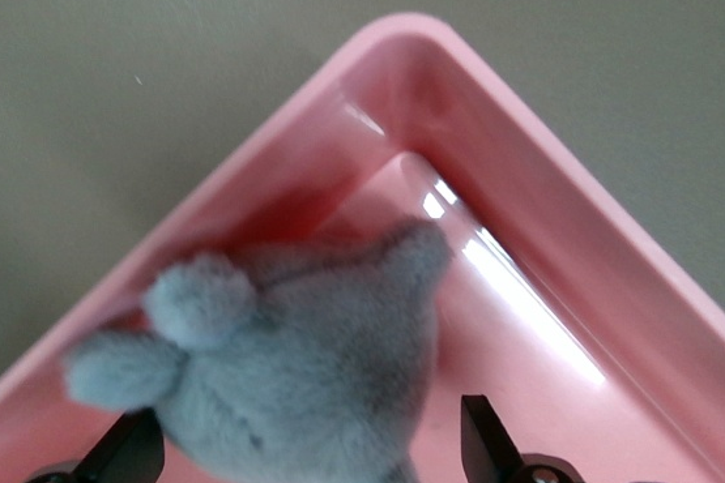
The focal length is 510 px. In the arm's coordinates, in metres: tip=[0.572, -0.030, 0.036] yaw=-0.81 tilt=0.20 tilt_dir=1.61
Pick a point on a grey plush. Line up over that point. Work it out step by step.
Grey plush: pixel (297, 385)
Going straight down, the gripper lands at: (312, 406)
Gap right in the image ≈ 0.004 m
Gap up in the image ≈ 0.017 m
Image right, in the arm's axes = (cos(yaw), sin(yaw)) = (cos(-0.81), sin(-0.81)) = (0.689, -0.724)
Image up, in the arm's axes = (-sin(yaw), cos(yaw)) = (0.724, 0.689)
Move = gap right × image right + gap up × image up = 0.004 × (0.689, -0.724) + 0.017 × (0.724, 0.689) = (0.015, 0.009) m
New position = tip + move = (0.572, -0.030) + (0.015, 0.009) = (0.587, -0.021) m
Length of the move = √(0.015² + 0.009²) = 0.017 m
Lined up already (within 0.02 m)? 0.017 < 0.02, so yes
